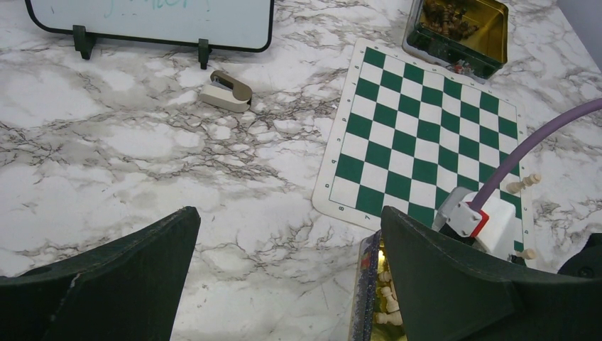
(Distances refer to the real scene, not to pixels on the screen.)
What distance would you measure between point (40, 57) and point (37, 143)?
128 mm

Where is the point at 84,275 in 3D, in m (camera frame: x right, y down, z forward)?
(-0.051, 0.023, 0.070)

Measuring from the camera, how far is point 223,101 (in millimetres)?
408

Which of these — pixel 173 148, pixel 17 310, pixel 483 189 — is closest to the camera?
pixel 17 310

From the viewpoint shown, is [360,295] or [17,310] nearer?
[17,310]

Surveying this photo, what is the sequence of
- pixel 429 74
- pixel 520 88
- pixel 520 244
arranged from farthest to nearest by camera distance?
pixel 520 88 → pixel 429 74 → pixel 520 244

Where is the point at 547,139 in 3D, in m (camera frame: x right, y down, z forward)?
(0.435, -0.062, 0.542)

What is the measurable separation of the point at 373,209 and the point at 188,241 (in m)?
0.311

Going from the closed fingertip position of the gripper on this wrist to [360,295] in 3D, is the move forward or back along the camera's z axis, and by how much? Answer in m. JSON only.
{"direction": "forward", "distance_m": 0.185}

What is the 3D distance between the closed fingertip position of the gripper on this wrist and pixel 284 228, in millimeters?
231

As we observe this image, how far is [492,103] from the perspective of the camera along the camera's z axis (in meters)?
0.545

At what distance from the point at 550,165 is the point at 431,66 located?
0.864ft

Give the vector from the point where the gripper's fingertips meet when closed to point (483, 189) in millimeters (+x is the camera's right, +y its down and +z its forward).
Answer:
(131, -8, 61)

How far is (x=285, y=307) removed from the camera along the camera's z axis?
340 mm

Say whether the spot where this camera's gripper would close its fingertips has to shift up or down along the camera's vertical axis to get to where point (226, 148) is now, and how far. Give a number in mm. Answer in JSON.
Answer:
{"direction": "up", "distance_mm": 52}

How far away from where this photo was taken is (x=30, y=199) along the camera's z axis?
1.071 ft

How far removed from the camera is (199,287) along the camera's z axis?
330 mm

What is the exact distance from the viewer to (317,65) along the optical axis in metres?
0.491

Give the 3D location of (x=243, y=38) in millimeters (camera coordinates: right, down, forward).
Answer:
(-85, -192, 431)

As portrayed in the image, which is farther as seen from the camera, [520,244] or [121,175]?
[520,244]

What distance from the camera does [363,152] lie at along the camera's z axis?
0.442 metres

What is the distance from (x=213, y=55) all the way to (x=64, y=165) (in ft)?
0.791

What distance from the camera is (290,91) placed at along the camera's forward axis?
1.506 ft

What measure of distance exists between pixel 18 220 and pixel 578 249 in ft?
2.398

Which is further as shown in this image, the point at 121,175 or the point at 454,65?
the point at 454,65

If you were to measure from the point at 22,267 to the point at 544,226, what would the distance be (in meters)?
0.667

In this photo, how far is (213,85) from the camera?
0.409 m
